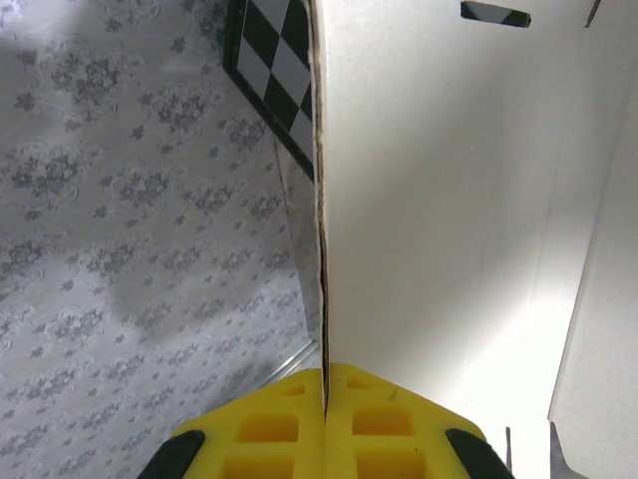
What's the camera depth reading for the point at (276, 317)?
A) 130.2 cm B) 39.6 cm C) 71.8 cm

C)

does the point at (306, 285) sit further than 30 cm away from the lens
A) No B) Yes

B)

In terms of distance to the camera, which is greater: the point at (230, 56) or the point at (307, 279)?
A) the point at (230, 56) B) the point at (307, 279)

B)

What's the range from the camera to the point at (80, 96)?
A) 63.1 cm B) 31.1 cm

B)

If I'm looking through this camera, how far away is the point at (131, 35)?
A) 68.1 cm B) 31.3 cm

B)

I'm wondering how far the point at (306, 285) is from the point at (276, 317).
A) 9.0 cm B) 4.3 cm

A)

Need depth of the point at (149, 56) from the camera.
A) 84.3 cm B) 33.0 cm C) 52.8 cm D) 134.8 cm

B)

